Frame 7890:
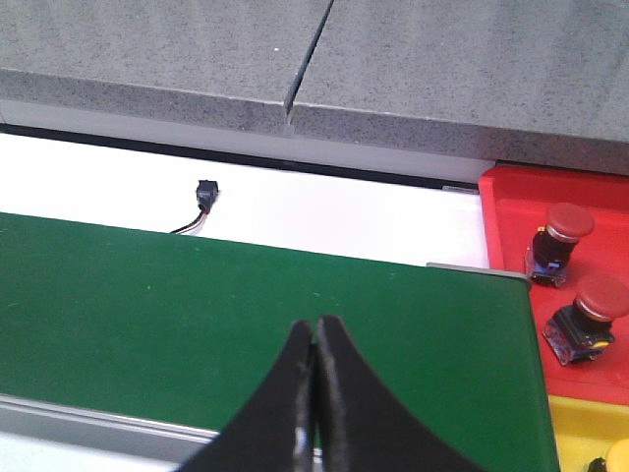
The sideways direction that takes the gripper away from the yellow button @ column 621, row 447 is left.
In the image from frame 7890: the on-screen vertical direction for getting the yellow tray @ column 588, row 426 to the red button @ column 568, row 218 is up
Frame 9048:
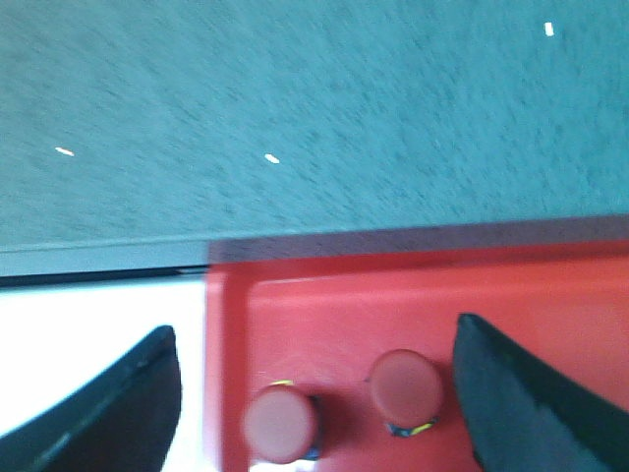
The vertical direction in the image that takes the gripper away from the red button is up.
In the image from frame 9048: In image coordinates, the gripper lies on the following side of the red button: left.
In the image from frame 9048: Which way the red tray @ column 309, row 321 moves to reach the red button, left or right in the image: right.
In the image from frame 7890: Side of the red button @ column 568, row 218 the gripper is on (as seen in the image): left
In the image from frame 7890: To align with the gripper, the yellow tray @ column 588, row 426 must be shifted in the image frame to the left.
